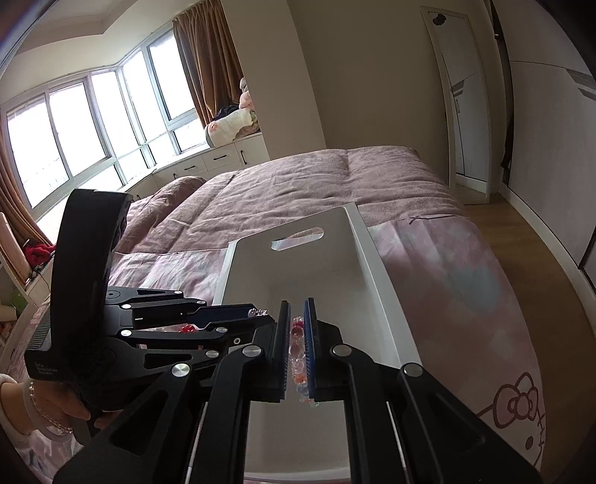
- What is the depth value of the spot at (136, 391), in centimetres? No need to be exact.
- about 7 centimetres
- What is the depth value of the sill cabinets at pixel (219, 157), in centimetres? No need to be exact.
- about 180 centimetres
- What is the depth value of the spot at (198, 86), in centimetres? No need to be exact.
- about 176 centimetres
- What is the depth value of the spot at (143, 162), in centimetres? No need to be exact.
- about 249 centimetres
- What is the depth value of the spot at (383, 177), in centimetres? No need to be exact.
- about 55 centimetres
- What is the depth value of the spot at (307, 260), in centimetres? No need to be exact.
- about 34 centimetres
